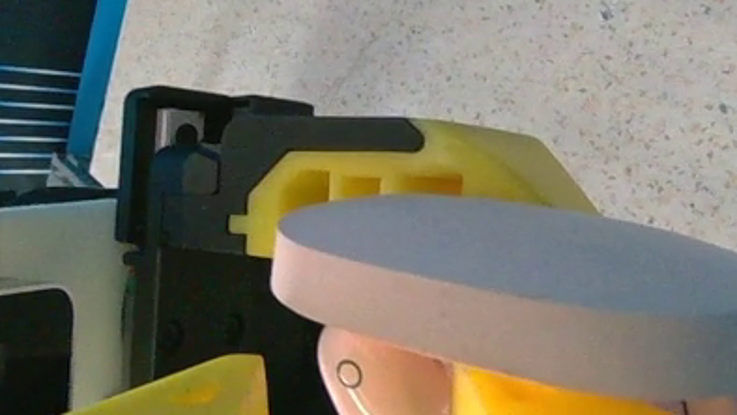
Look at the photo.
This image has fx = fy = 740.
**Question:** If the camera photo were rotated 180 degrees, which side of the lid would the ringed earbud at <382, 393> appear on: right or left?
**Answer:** Right

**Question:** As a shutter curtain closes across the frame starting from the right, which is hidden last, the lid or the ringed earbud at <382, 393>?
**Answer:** The ringed earbud

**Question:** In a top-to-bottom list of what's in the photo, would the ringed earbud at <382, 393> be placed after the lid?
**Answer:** Yes

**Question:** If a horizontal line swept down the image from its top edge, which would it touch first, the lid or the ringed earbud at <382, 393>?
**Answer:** The lid

